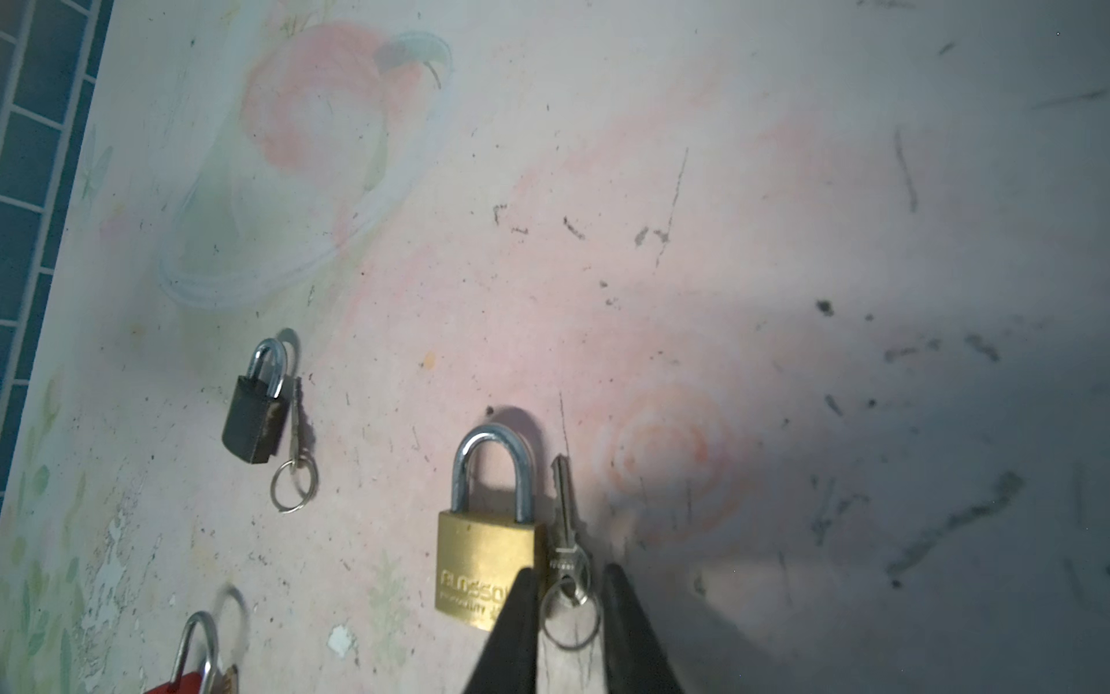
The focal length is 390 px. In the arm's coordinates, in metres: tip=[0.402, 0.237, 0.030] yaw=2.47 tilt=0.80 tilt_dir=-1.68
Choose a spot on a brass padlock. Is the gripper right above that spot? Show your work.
Brass padlock: pixel (489, 564)
Spot straight below the gripper: (583, 572)
Gap right in the image ≈ -0.024 m
Gap up in the image ≈ 0.001 m
Image right, in the arm's axes = (cos(yaw), sin(yaw)) = (cos(2.47), sin(2.47)) = (-0.783, 0.622)
Image up, in the arm's axes = (-sin(yaw), cos(yaw)) = (-0.622, -0.783)
Move = gap right * image right + gap up * image up = -0.024 * (-0.783, 0.622) + 0.001 * (-0.622, -0.783) = (0.018, -0.016) m
Target = tip + move = (0.402, 0.237) + (0.018, -0.016) = (0.420, 0.221) m
Length of the move = sqrt(0.018^2 + (-0.016)^2) = 0.024 m
Lined up (within 0.02 m)? 0.024 >= 0.02, so no
